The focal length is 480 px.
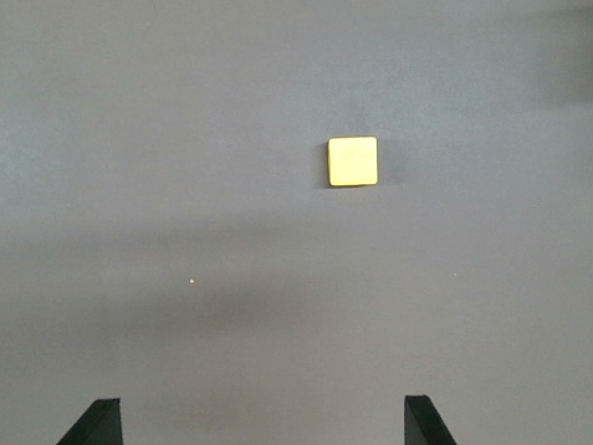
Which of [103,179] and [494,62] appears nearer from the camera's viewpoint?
[494,62]

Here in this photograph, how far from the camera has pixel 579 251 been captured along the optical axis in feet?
1.816

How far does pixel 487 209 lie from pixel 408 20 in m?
0.230

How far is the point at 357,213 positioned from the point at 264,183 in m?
0.114

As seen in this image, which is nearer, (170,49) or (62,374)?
(170,49)

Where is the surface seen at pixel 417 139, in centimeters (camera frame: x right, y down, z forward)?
(13.7, -9.4, 54.7)

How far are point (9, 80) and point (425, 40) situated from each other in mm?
479

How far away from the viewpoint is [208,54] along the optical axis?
545 millimetres

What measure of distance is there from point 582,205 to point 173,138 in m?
0.476

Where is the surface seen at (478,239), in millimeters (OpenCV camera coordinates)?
(210, 20, 557)

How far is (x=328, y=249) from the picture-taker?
56.6 centimetres

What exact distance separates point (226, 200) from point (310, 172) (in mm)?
103

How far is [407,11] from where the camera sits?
1.741ft

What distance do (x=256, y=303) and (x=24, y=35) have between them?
0.411 meters

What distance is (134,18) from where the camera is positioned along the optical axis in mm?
544

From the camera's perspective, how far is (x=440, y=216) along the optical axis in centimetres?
55.6

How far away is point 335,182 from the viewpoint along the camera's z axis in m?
0.507

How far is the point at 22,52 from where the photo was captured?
1.814ft

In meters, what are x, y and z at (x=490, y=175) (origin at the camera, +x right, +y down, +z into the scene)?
(0.221, -0.053, 0.548)

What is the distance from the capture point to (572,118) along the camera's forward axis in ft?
1.759

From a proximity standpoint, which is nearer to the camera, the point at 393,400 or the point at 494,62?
the point at 494,62
